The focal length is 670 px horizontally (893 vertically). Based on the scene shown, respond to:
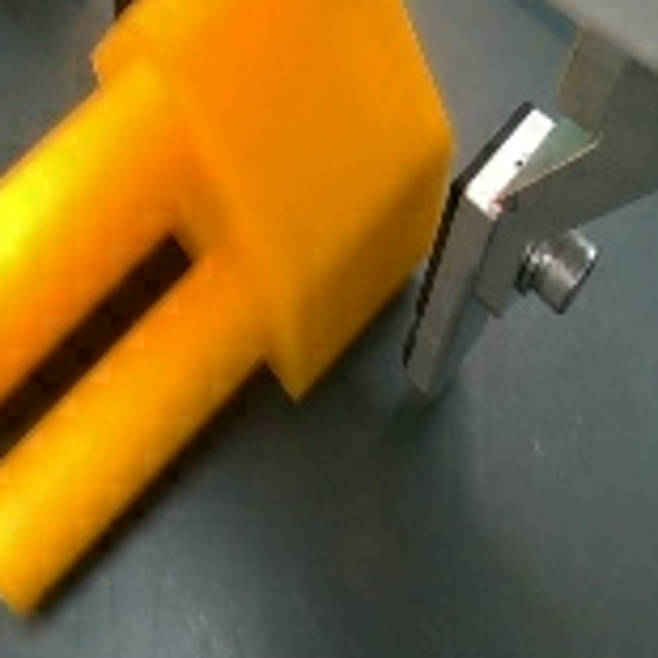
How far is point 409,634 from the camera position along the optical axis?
4.92 inches

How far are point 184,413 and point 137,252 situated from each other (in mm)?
25

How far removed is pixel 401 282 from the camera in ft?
0.473

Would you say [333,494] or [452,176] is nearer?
[333,494]

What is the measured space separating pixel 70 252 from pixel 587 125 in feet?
0.299

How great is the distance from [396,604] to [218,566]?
3.4cm

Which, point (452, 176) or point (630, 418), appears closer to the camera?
point (630, 418)

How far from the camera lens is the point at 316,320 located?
122 mm

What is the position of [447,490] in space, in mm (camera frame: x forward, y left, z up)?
(137, -23, -24)

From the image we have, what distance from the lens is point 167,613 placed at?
0.401 feet

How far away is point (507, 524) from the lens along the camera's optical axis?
13.5cm

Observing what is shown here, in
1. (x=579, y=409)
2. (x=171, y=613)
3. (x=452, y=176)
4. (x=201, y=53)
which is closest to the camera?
(x=201, y=53)

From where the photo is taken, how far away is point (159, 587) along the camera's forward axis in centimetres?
12.4

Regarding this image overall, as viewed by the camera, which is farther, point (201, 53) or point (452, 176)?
point (452, 176)

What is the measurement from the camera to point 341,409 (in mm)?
142

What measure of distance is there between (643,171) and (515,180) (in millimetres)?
21

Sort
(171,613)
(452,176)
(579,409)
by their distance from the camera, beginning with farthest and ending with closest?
(452,176) > (579,409) > (171,613)

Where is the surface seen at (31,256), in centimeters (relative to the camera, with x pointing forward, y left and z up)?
(9.6, 4.5, 0.8)

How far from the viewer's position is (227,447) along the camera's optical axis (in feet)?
0.446

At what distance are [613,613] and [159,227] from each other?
0.321 ft

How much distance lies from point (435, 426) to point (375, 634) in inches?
1.37

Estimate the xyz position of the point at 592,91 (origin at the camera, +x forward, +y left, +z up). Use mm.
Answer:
(122, -45, 31)

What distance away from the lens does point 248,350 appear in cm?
12.4
